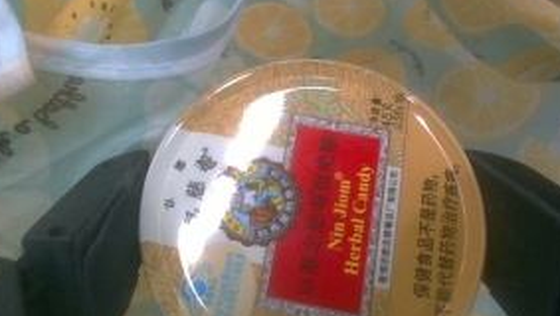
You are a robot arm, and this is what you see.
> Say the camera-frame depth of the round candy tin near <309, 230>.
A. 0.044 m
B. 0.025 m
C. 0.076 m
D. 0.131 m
C
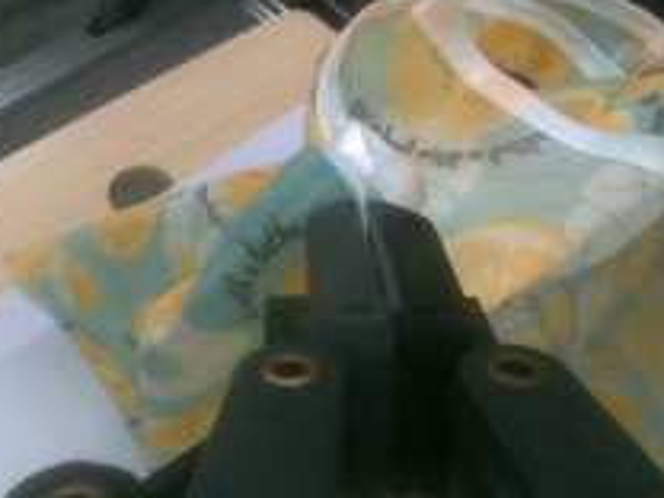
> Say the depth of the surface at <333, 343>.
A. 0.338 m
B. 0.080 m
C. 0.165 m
B
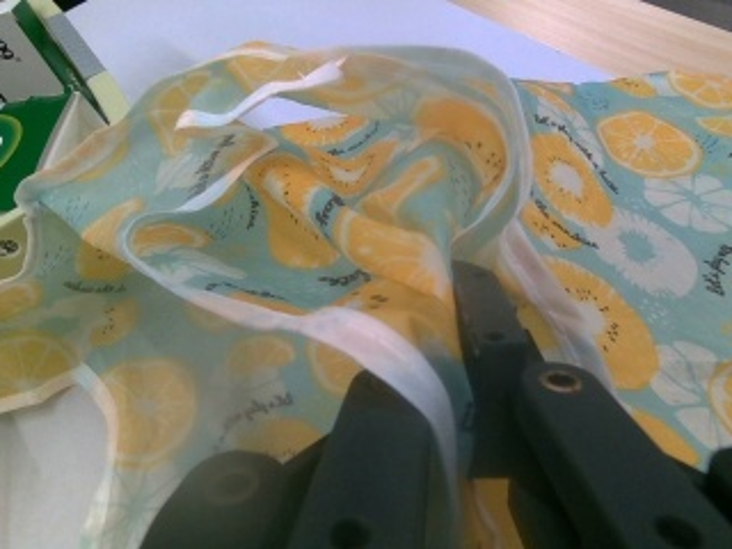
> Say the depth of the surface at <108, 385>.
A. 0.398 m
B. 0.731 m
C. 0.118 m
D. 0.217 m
D
